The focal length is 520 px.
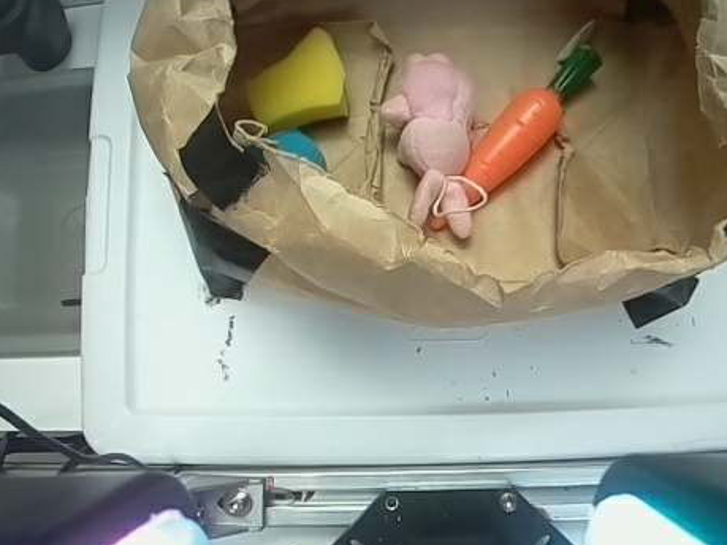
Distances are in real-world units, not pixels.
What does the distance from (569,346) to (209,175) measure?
206 millimetres

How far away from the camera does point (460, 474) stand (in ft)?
0.897

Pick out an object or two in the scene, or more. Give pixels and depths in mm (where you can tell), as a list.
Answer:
- bag [371,274]
- carrot [517,135]: 282 mm
- white tray [420,395]: 281 mm

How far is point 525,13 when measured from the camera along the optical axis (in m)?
0.311

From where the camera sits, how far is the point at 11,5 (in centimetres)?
30.0

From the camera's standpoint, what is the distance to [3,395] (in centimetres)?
29.7

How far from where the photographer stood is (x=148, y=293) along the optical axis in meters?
0.298

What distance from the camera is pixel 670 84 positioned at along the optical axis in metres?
0.288

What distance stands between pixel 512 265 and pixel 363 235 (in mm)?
137

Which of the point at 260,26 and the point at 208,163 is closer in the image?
the point at 208,163

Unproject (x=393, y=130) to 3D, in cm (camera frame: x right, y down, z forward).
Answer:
(1.7, -7.9, 29.9)

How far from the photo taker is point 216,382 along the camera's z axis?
0.944 feet

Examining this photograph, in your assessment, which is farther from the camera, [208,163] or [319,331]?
[319,331]

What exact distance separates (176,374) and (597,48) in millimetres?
305

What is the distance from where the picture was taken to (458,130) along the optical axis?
0.274 m

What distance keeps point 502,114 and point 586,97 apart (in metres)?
0.055

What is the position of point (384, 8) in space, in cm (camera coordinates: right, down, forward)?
(1.2, -15.5, 31.4)
